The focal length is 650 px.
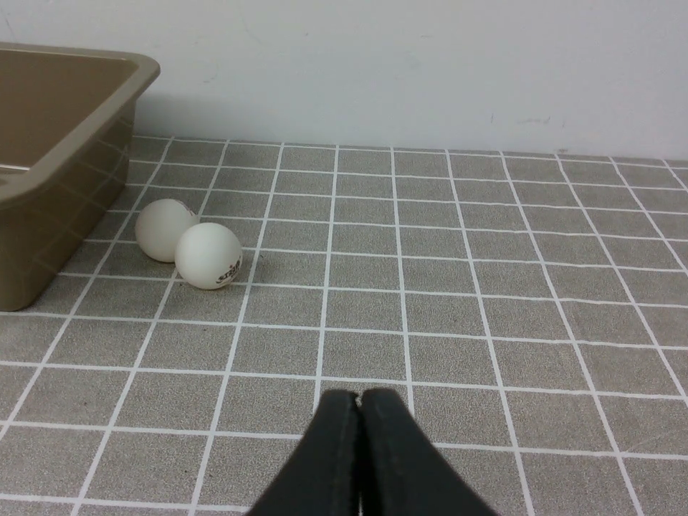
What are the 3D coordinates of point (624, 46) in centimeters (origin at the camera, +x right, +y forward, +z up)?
(22.4, 52.8, 16.9)

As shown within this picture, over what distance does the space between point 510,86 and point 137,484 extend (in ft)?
1.399

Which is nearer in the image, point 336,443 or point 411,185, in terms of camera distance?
point 336,443

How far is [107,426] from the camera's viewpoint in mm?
309

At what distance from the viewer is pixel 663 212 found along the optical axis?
511mm

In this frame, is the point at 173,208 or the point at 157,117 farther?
the point at 157,117

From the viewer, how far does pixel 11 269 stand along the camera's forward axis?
0.350 meters

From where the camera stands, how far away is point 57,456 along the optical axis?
0.294 m

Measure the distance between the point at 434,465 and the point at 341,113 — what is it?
50.3 centimetres

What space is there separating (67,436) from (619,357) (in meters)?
0.294

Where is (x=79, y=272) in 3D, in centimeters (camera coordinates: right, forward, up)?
(-16.6, 40.8, -0.9)

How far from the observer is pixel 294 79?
1.799 ft

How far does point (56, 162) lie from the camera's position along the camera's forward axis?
13.25 inches

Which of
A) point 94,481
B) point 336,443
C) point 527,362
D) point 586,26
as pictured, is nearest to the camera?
point 336,443

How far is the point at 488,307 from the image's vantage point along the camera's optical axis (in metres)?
0.400

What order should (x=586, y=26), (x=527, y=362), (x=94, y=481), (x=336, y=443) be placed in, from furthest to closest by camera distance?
1. (x=586, y=26)
2. (x=527, y=362)
3. (x=94, y=481)
4. (x=336, y=443)

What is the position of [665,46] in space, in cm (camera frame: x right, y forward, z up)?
(25.7, 52.7, 16.9)

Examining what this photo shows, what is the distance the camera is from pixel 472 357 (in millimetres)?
361

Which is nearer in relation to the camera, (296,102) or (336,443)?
(336,443)

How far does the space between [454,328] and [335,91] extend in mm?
262

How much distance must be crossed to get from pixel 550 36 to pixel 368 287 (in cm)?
26.9

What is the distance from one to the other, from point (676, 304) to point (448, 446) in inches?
7.86

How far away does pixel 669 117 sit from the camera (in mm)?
562
